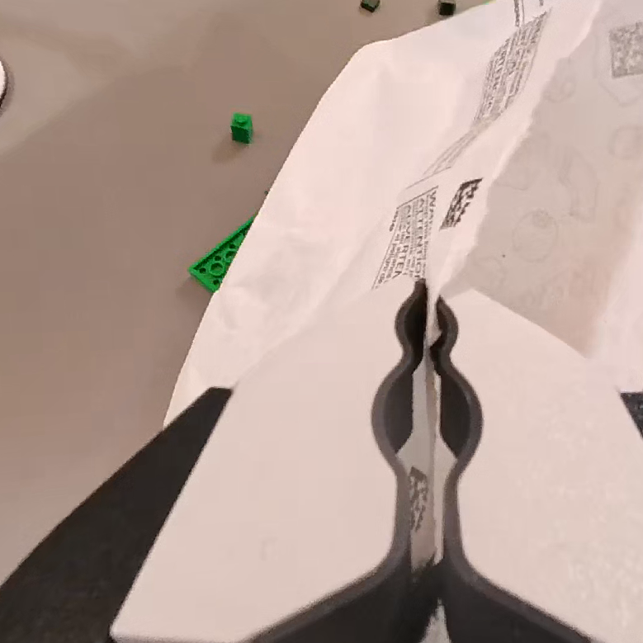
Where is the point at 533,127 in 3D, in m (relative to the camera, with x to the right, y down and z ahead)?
(0.046, -0.041, 0.137)

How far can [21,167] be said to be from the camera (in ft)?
1.00

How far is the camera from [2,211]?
29.4cm

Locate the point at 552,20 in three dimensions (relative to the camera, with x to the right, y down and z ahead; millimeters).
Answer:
(55, -70, 150)

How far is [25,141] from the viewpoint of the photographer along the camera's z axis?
0.31 meters

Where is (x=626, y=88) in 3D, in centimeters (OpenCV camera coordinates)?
(6.7, -5.0, 13.7)

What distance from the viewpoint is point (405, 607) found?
0.659 ft

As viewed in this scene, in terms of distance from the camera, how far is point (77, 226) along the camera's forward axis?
0.29 metres

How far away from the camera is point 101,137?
1.025 feet

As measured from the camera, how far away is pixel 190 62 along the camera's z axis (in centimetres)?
33.4

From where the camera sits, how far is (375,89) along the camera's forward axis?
0.21m

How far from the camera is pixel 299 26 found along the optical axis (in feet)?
1.14
